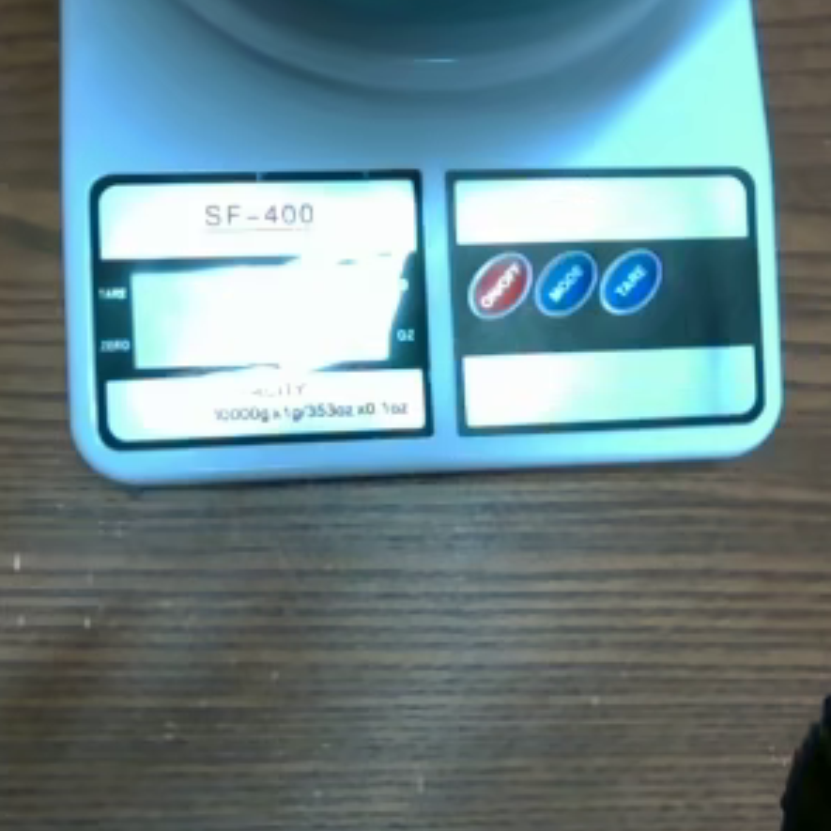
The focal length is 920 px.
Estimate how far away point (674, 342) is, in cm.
19.8
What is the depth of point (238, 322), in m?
0.188
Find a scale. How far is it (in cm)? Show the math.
Pixel: (421, 218)
Edges: (65, 209), (772, 202)
Apparent span = √((772 - 65)² + (209 - 202)²) = 707 px
Physical span ≈ 15.1 cm
Distance from the camera = focal length × physical span / apparent span = 920 × 15.1 / 707 = 19.6 cm
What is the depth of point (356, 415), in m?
0.191
